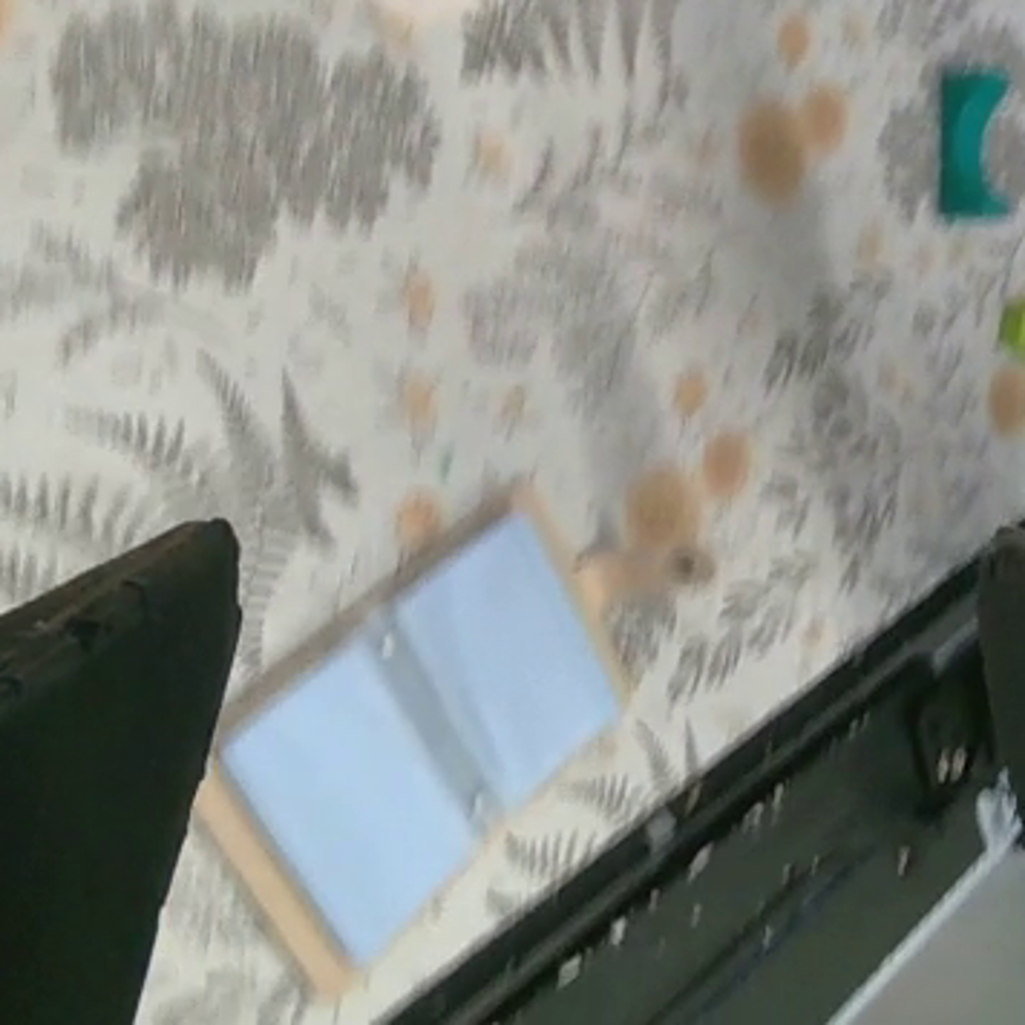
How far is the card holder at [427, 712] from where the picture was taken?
428mm
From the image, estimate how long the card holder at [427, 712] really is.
160mm
